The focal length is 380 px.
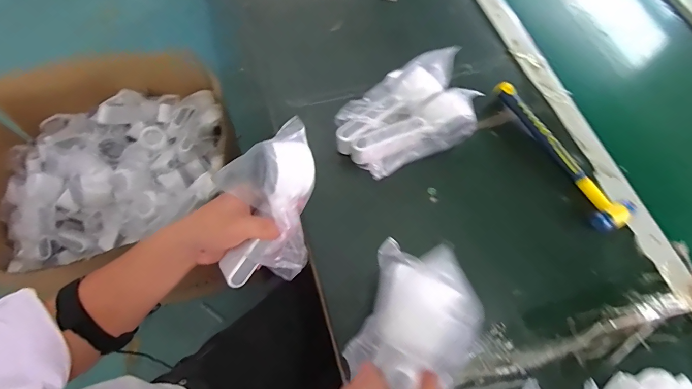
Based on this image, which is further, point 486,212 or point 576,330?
point 486,212

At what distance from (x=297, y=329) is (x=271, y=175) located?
379mm

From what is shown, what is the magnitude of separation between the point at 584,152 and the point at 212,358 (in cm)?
63.4

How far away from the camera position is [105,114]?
30.30 inches

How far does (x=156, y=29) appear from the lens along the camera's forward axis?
1930mm

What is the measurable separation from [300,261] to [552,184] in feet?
1.136

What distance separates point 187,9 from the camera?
188.3 cm

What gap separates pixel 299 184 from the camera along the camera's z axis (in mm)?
408

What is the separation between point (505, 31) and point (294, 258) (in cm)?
53.5

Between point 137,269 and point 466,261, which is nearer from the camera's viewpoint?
point 137,269

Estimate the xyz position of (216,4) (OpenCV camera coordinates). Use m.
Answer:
(-0.653, -0.958, 1.898)

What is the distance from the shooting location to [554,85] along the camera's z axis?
23.71 inches

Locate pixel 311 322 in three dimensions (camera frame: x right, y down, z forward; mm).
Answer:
(-61, 227, 672)

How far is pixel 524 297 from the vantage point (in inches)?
18.57

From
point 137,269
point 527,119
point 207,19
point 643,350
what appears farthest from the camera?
point 207,19

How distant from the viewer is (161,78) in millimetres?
875

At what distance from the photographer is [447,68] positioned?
52.6cm

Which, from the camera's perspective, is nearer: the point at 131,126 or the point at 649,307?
the point at 649,307

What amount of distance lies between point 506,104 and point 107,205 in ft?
2.342

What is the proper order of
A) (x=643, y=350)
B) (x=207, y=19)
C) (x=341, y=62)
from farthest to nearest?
(x=207, y=19)
(x=341, y=62)
(x=643, y=350)

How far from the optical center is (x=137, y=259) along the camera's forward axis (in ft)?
1.270

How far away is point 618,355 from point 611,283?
8.3 cm

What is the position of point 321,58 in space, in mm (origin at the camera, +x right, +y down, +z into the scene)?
(-41, -228, 631)
